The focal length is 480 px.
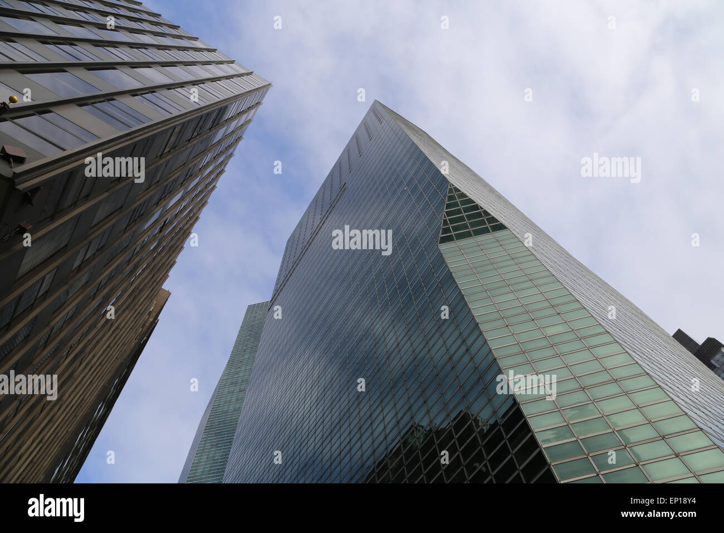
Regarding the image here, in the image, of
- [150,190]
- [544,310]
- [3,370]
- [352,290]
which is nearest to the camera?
[3,370]

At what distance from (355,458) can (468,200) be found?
32.2m

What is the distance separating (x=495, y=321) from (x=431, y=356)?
8006mm

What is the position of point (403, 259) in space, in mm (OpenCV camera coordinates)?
(5285, -887, 61406)

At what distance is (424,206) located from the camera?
64.1m

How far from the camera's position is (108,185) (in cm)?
1720

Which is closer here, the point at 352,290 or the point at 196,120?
the point at 196,120

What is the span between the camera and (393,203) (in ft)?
255

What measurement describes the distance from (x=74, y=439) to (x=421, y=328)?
181ft

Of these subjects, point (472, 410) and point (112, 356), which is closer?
point (472, 410)

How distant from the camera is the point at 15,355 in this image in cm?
1717

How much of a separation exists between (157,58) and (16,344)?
20.6 m

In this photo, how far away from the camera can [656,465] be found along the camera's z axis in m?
23.2

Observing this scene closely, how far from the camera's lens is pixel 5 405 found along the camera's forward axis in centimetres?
2178

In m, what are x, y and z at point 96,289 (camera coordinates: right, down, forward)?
(-14.18, 1.20, 25.75)

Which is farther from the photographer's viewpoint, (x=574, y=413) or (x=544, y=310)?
(x=544, y=310)

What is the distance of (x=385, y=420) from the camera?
4528 centimetres

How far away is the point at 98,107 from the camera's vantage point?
672 inches

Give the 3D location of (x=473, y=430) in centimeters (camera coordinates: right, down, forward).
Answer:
(724, 1065, 3142)

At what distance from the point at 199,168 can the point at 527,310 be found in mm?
27876

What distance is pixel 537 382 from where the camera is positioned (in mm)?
29781

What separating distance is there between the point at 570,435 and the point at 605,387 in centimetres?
490

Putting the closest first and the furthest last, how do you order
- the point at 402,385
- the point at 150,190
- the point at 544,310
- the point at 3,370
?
the point at 3,370 → the point at 150,190 → the point at 544,310 → the point at 402,385
